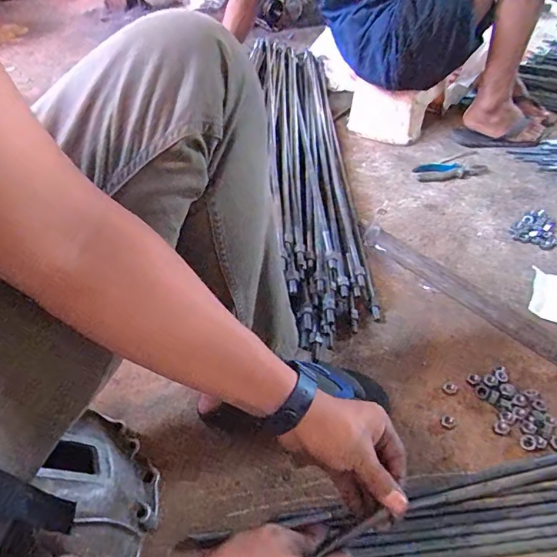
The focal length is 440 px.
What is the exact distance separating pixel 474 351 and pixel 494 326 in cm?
6.7

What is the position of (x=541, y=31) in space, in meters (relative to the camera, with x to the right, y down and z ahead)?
(1.060, -0.992, 1.754)

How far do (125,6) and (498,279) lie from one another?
2268 mm

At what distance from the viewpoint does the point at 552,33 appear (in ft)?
5.390

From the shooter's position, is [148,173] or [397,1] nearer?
[148,173]

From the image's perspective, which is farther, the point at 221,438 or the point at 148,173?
the point at 221,438

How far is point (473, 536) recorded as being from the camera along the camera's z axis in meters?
0.495

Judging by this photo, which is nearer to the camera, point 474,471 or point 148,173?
point 148,173

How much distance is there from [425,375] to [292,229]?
1.083 ft

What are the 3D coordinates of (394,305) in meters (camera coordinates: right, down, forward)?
(0.206, 0.047, 0.774)

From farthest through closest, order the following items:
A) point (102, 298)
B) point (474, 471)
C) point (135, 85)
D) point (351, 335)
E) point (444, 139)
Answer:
point (444, 139) > point (351, 335) > point (474, 471) > point (135, 85) > point (102, 298)

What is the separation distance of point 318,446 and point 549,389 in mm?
451

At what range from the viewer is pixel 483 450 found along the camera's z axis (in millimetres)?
578

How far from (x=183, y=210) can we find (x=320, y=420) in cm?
21.0

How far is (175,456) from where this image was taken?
59.0 centimetres

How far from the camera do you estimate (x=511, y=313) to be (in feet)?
2.398

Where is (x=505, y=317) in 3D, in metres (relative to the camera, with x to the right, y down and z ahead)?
(0.378, 0.065, 0.728)

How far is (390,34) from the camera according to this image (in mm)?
1031

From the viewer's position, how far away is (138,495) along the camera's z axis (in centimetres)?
51.2

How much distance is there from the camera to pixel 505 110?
1.088 m

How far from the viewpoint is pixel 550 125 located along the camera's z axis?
4.020ft

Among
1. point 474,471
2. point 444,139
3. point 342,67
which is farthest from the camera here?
point 342,67

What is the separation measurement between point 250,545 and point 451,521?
1.006 feet
